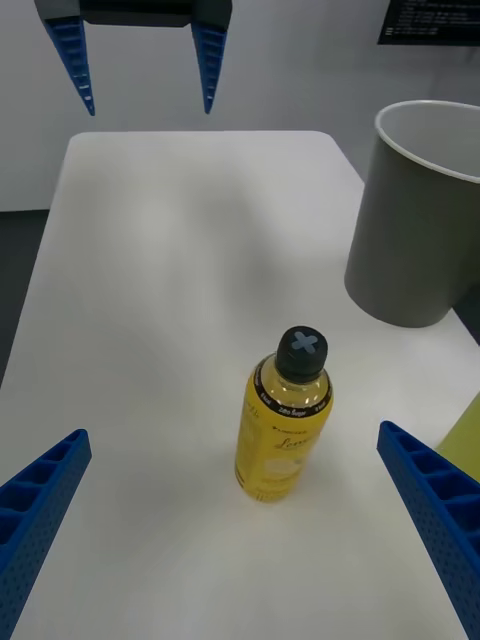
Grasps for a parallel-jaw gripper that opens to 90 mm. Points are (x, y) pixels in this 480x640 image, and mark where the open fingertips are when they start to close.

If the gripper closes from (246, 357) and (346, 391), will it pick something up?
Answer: Yes

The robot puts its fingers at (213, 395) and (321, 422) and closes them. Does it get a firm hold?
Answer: No

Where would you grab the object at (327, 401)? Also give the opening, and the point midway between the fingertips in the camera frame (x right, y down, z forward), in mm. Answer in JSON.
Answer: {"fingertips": [[250, 361], [338, 397]], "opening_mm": 62, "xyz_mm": [38, 37, 261]}

